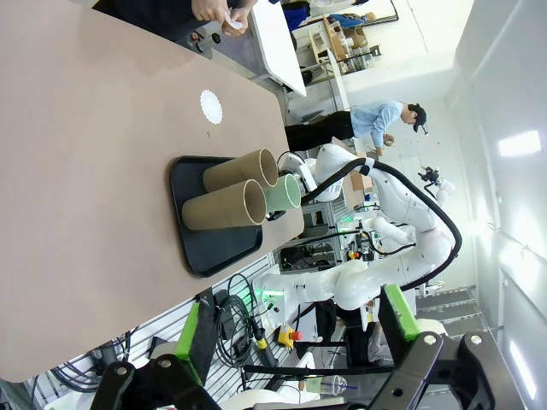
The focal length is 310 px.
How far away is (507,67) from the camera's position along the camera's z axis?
214.6cm

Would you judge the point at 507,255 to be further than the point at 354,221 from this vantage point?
Yes

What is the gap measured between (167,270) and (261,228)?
1.306 feet

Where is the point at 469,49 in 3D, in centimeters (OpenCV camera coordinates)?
(236.1, -192.7, 287.0)

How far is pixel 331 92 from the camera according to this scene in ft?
12.509

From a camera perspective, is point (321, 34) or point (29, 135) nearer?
point (29, 135)

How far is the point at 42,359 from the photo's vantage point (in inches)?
11.34

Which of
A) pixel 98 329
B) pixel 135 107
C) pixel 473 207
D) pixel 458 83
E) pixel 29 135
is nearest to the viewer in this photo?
pixel 29 135

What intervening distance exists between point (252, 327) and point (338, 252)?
1.623 m

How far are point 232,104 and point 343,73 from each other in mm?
3644

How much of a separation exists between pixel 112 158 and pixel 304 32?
444.4 centimetres

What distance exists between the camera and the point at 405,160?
4.894 metres

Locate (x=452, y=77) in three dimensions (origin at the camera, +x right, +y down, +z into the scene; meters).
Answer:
(2.443, -1.797, 3.506)

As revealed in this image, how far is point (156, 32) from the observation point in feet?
2.542

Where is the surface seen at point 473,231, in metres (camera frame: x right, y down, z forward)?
(3.371, 0.422, 4.512)

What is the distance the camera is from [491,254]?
3.709 meters

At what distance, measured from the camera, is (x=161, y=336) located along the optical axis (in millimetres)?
675

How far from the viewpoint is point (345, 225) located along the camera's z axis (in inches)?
105.23

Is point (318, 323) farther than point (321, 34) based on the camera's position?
No

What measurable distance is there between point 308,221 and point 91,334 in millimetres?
2482

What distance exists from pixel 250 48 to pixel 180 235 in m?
3.295

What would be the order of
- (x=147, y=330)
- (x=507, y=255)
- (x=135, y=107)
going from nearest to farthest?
(x=135, y=107)
(x=147, y=330)
(x=507, y=255)

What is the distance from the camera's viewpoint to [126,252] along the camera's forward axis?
18.58 inches
